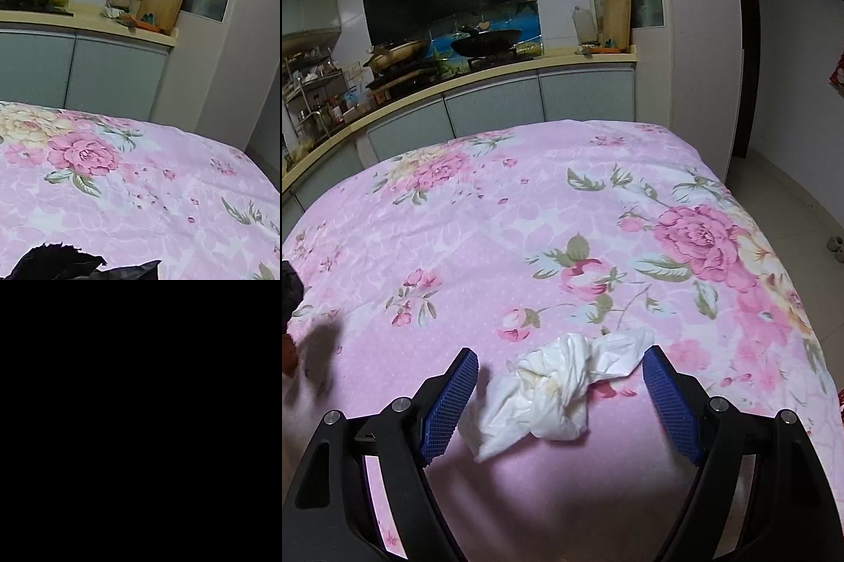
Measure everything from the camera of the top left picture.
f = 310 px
> Estimate how far from the lens the spot at column 164, row 197 is.
(a) 31.5 centimeters
(b) 21.5 centimeters
a
> Estimate the real-world distance between the spot at column 164, row 197 and the spot at column 105, row 2.
(a) 415.9 centimeters
(b) 294.0 centimeters
(c) 147.0 centimeters
(d) 207.9 centimeters
c
> For the spot at column 191, row 271 and the spot at column 240, row 128, which is farther from the camera?
(a) the spot at column 191, row 271
(b) the spot at column 240, row 128
b
> Compute the norm of the vector from the spot at column 146, row 69 to the spot at column 240, row 128.
(a) 20.2 centimeters
(b) 42.3 centimeters
(c) 9.6 centimeters
(d) 4.6 centimeters
b
